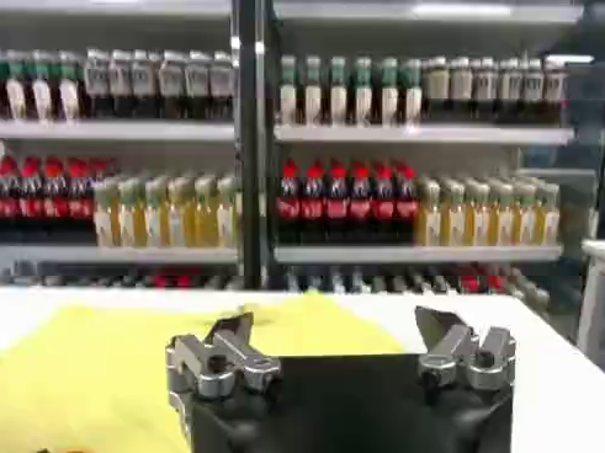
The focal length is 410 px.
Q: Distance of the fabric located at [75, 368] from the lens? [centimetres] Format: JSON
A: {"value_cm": 49.1}
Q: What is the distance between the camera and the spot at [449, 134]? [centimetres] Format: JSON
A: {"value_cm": 117.7}
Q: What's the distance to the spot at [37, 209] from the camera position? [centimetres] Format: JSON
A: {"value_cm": 124.4}
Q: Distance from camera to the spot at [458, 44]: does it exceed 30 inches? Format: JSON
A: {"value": true}
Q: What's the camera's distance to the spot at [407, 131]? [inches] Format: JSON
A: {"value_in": 46.5}
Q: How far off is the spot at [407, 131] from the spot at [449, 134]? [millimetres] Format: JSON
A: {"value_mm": 124}
